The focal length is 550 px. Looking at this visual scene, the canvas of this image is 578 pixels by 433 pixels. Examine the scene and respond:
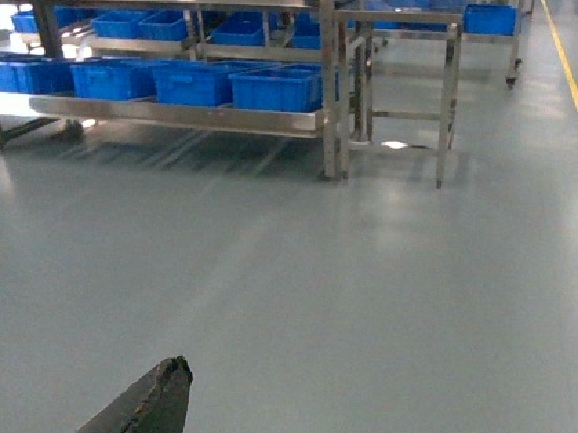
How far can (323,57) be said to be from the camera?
242.5 cm

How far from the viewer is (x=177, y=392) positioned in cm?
9.4

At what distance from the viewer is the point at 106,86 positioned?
280.8cm

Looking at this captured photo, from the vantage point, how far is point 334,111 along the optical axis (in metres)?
2.562

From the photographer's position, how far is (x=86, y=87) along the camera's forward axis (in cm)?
285.2

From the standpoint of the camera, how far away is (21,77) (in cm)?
288.4
